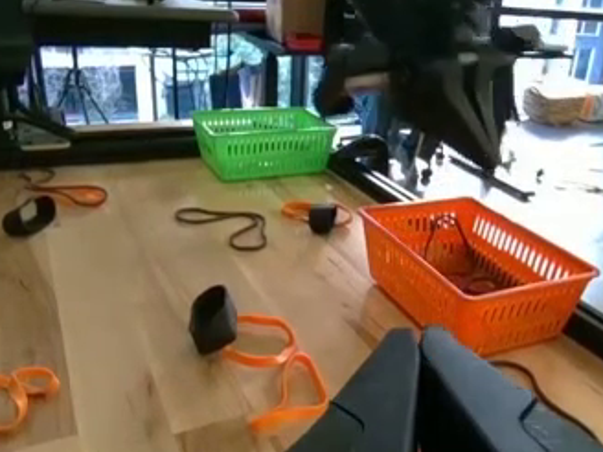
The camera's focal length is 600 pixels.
**Question:** If you measured from the camera, would the orange basket at 475,269 or the spot at pixel 241,89 be closer?
**Answer:** Looking at the orange basket at 475,269 and the spot at pixel 241,89, what sits nearer the lens is the orange basket at 475,269.

**Question:** If you measured from the camera, would the spot at pixel 557,320 or the spot at pixel 499,403 be closer?
**Answer:** Looking at the spot at pixel 557,320 and the spot at pixel 499,403, what sits nearer the lens is the spot at pixel 499,403.

**Question:** If you measured from the camera, would the spot at pixel 68,234 or the spot at pixel 596,140 be closer?
**Answer:** Looking at the spot at pixel 68,234 and the spot at pixel 596,140, what sits nearer the lens is the spot at pixel 68,234.

**Question:** If you measured from the camera, would the spot at pixel 192,239 or the spot at pixel 120,418 be closer?
**Answer:** Looking at the spot at pixel 192,239 and the spot at pixel 120,418, what sits nearer the lens is the spot at pixel 120,418.

**Question:** What is the direct line distance between the orange basket at 475,269 and the spot at pixel 596,140? Measure in centimeters.
**Answer:** distance from the orange basket at 475,269 to the spot at pixel 596,140 is roughly 444 centimetres

**Question:** Estimate how far the spot at pixel 557,320 lies from the spot at pixel 192,239 in the physical scene. Measure in centimeters.
**Answer:** The distance of the spot at pixel 192,239 from the spot at pixel 557,320 is about 31 centimetres.

**Question:** How far is it from the spot at pixel 120,418 over to the spot at pixel 68,234? Measure in centimeters.
**Answer:** The Euclidean distance from the spot at pixel 120,418 to the spot at pixel 68,234 measures 25 centimetres.

